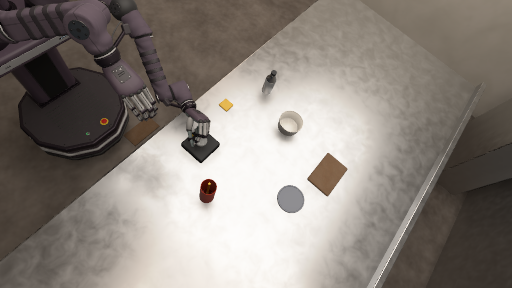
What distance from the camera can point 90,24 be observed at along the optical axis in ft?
2.22

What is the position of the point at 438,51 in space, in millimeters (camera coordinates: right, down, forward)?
(1685, -854, 2728)

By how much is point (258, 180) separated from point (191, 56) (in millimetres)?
1644

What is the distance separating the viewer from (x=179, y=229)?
1127mm

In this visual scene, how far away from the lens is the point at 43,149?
1815mm

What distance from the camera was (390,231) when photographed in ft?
4.26

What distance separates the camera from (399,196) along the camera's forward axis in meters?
1.38

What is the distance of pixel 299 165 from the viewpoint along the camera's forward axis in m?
1.34

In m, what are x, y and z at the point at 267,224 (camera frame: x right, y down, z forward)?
(0.047, 0.328, 1.202)

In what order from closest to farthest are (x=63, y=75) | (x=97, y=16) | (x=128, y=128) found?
(x=97, y=16) → (x=63, y=75) → (x=128, y=128)

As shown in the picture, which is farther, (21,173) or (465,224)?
(465,224)

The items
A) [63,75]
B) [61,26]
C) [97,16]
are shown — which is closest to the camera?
[97,16]

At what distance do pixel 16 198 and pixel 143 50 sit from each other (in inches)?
56.86

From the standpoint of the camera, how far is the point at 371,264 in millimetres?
1224

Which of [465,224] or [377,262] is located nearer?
[377,262]

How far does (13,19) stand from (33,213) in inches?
59.65

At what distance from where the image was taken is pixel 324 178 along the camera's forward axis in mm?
1322

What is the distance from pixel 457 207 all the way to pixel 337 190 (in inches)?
69.58

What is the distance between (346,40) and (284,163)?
88.9 cm

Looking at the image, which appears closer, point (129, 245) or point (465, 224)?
point (129, 245)

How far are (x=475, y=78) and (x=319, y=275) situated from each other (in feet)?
8.39

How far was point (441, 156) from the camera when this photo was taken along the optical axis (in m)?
1.48

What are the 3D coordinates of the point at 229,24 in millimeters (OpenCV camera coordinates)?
(-247, -1113, 2752)
